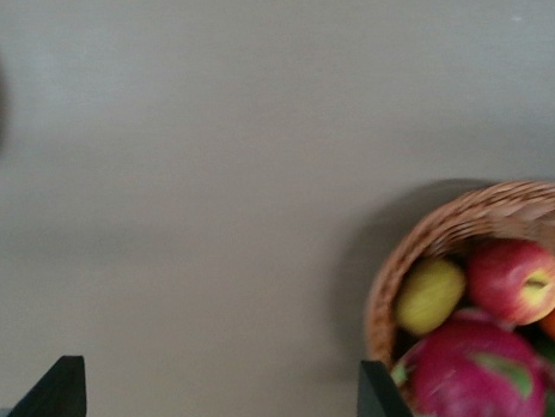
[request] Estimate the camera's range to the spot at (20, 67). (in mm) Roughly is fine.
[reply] Around 421mm
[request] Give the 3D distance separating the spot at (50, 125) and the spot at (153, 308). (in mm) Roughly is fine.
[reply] Around 209mm
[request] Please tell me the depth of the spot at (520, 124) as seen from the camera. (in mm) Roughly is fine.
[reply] Around 421mm
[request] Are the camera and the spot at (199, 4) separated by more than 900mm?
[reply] No
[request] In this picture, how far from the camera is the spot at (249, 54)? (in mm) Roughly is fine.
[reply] Around 414mm
